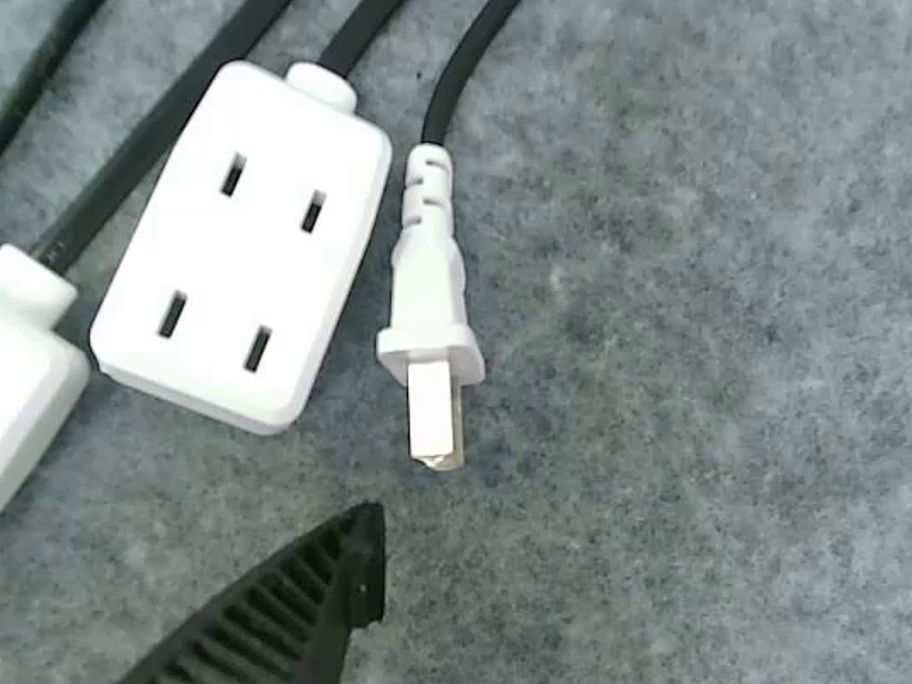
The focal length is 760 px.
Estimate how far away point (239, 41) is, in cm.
12.4
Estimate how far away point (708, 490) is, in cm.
14.4
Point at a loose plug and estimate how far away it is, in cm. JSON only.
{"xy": [436, 322], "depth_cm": 11.4}
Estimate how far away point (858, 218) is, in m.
0.15
